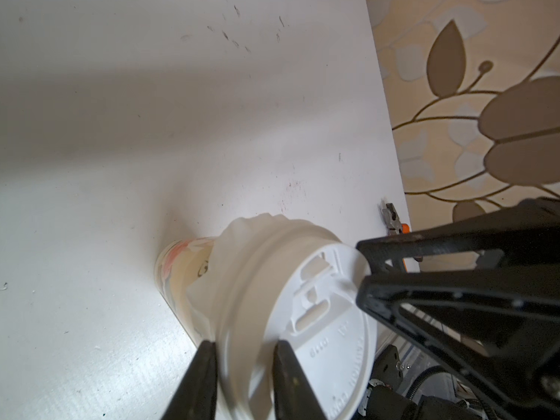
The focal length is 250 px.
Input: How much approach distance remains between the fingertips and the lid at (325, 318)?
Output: 0.014 m.
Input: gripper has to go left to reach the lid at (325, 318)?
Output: No.
